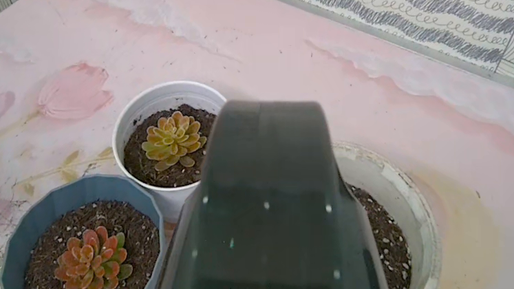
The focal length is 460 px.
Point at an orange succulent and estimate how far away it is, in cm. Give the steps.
Location: (93, 269)
Edges: (61, 254), (125, 279)
Span in the image = sqrt((125 - 61)^2 + (279 - 254)^2) = 69 px
True span: about 6.1 cm
Distance = focal length * true span / span in the image = 460 * 6.1 / 69 = 40.7 cm
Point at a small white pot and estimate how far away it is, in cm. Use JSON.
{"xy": [170, 94], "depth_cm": 53.2}
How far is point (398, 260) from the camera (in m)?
0.41
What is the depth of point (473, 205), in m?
0.55
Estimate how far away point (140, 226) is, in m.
0.45
